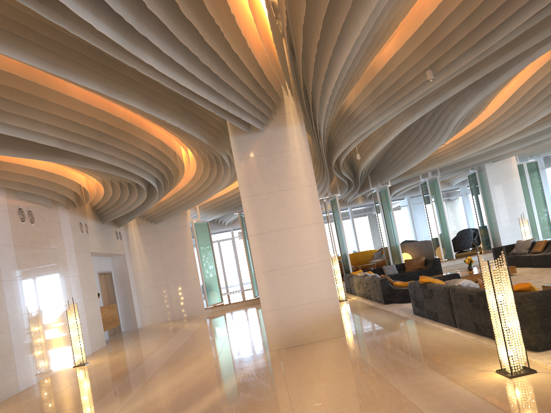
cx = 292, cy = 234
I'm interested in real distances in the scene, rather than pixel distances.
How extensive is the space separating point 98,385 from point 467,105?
8074 mm

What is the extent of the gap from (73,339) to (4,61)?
6.57 meters

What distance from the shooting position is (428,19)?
5.98 m

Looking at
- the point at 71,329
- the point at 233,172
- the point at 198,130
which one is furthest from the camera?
the point at 233,172

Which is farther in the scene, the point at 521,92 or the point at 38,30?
the point at 521,92

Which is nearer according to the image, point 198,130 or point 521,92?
point 198,130

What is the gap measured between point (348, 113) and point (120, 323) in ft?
37.3

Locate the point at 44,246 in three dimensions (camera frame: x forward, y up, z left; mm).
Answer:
(10313, -271, 5340)

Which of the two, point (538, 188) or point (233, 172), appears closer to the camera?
point (233, 172)

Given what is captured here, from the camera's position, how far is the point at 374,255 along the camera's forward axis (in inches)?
848

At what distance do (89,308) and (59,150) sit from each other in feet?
20.0

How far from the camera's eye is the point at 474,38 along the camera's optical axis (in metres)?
5.91

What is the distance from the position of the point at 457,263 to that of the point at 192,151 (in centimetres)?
1199

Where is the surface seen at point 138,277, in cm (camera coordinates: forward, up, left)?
(1715, -155, 551)

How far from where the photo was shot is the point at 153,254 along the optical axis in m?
17.2

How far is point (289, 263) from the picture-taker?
7700mm

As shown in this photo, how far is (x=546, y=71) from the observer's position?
8.75 meters

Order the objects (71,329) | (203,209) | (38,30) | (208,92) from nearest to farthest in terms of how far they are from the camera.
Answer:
(38,30) → (208,92) → (71,329) → (203,209)

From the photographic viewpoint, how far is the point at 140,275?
56.3 feet

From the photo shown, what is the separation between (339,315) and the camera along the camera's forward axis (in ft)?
25.3

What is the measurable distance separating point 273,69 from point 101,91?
2.98 m

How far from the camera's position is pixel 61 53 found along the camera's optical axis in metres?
4.45

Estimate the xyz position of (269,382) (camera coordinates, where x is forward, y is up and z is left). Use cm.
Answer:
(563, -176, 26)
